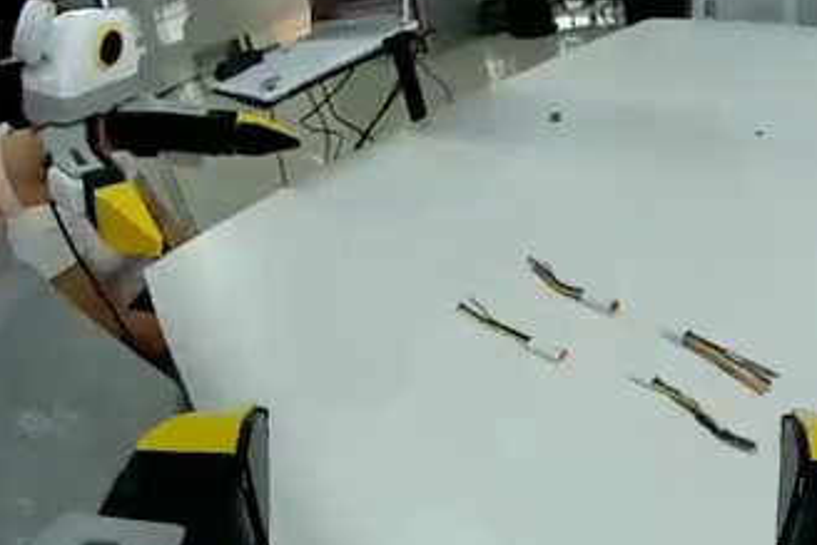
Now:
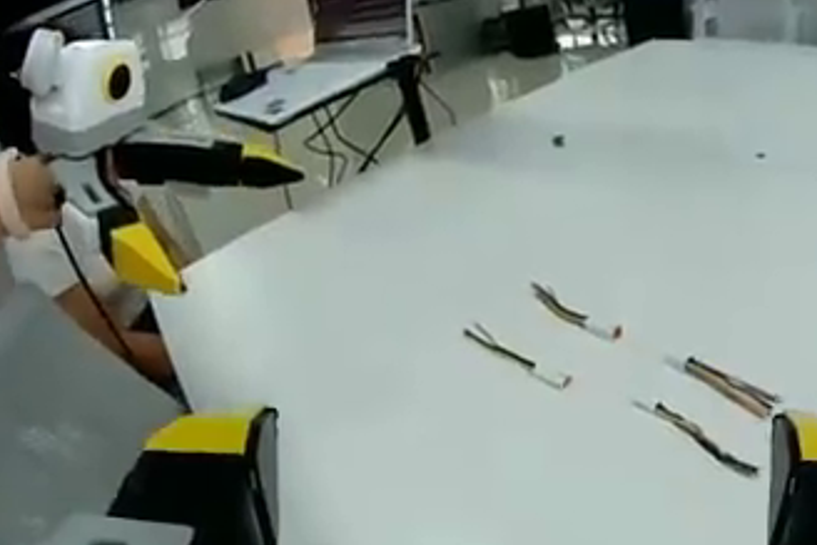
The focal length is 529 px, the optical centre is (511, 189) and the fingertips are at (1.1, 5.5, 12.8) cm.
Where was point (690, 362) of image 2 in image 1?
[687, 336]
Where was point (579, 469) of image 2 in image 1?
[574, 445]
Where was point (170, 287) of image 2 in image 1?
[155, 249]
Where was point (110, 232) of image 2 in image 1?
[94, 193]
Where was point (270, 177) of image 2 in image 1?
[265, 145]
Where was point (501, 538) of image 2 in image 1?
[496, 517]
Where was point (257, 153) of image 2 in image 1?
[252, 120]
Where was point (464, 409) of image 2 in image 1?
[459, 385]
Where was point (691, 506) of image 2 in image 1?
[689, 486]
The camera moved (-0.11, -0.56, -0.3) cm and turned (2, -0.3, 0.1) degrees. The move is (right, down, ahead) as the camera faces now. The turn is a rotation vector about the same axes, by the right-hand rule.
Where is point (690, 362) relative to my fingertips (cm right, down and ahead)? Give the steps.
Match in image 1: (687, 336)
Lens distortion: too large to triangulate
Depth by eye ≈ 30.7 cm
Right of the camera ≈ 11.2 cm
Down from the camera ≈ 10.9 cm
From the fingertips = (right, down, depth) - fingertips = (11.2, 10.9, 30.7) - (1.1, 5.5, 12.8) = (10.1, 5.4, 17.9) cm
Is that point where the fingertips would close? no
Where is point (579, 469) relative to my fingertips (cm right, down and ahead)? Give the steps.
Match in image 1: (574, 445)
Lens distortion: too large to triangulate
Depth by eye ≈ 25.9 cm
Right of the camera ≈ 3.7 cm
Down from the camera ≈ 15.3 cm
From the fingertips = (right, down, depth) - fingertips = (3.7, 15.3, 25.9) - (1.1, 5.5, 12.8) = (2.6, 9.8, 13.1) cm
Is that point where the fingertips would close? no
